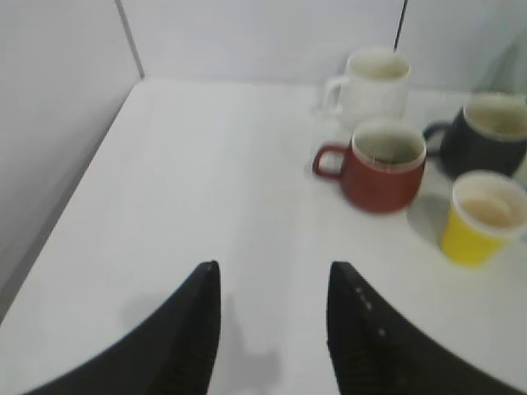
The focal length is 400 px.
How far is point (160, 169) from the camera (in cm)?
53.1
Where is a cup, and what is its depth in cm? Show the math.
Location: (380, 176)
Edge pixels: (346, 198), (406, 125)
Size in pixels = √((406 - 346)² + (198 - 125)²) = 94 px
True size ≈ 10.5 cm
Distance from the camera = focal length · true size / size in pixels = 400 · 10.5 / 94 = 44.7 cm
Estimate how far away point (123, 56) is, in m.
0.628
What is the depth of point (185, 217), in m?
0.476
